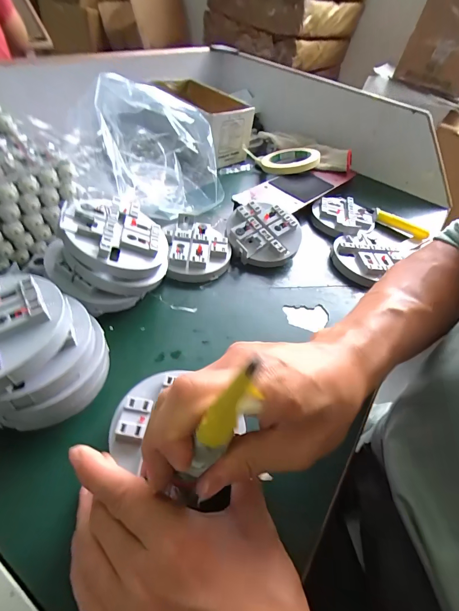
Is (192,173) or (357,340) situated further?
(192,173)

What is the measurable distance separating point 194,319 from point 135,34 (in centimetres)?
230.4

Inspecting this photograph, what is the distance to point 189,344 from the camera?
321 mm

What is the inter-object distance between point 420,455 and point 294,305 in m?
0.19

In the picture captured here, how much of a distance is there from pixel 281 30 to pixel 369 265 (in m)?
1.23

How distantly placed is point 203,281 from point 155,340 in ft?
0.34

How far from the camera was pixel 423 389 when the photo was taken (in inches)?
10.24

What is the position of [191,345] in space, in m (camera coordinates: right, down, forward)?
(-0.039, 0.041, 0.322)

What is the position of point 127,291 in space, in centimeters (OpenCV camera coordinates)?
(-10.3, -1.4, 31.6)

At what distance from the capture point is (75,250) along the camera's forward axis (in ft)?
0.95

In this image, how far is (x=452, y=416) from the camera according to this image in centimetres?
23.1

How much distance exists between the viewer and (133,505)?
6.88 inches

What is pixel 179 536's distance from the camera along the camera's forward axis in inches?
6.43

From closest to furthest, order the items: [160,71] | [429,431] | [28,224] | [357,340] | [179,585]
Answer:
1. [179,585]
2. [357,340]
3. [429,431]
4. [28,224]
5. [160,71]

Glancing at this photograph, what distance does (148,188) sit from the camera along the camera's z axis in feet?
1.48

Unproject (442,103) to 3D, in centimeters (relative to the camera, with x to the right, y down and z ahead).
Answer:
(81.0, -77.0, 119.5)

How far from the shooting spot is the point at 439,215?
0.62m

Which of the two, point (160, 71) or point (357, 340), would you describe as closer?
point (357, 340)

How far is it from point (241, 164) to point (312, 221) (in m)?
0.21

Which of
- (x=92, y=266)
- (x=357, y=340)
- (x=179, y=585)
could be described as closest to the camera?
(x=179, y=585)

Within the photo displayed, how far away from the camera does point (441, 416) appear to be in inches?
9.47

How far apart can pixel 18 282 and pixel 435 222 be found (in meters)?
0.70

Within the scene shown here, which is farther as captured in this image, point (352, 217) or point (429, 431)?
point (352, 217)
